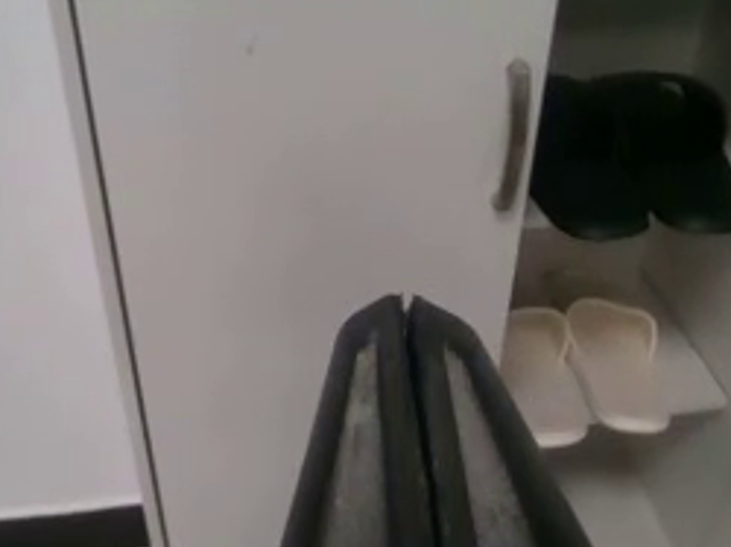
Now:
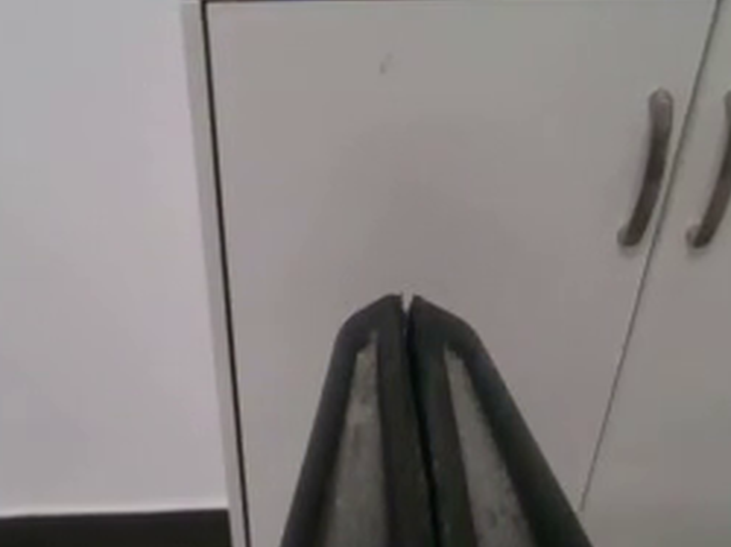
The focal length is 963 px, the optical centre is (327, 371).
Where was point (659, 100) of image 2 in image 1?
[516, 70]
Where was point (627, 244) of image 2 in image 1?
[501, 209]
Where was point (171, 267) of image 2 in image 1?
[72, 265]
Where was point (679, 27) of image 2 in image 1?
out of view
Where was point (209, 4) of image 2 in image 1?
out of view
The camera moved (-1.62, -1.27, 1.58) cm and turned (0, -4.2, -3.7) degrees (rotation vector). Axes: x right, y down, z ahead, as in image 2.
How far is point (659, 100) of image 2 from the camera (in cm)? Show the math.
Same point in image 1: (516, 70)
Lens distortion: small
With the camera's turn undone = (516, 70) rotated by (0, 4.2, 3.7) degrees = (610, 80)
Parallax in x = 610 − 659 = -49 px
Pixels from centre = 610 − 327 = 283 px
Depth = (focal length × move right − pixels from centre × move ahead) ÷ parallax = (963 × (-1.62) − 283 × 1.58) ÷ (-49) = (-1560.06 − 447.14) ÷ (-49) = -2007.2 ÷ (-49) = 41.0 cm
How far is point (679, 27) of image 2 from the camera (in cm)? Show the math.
Same point in image 1: out of view, so can't triangulate
Depth ≈ 39.3 cm
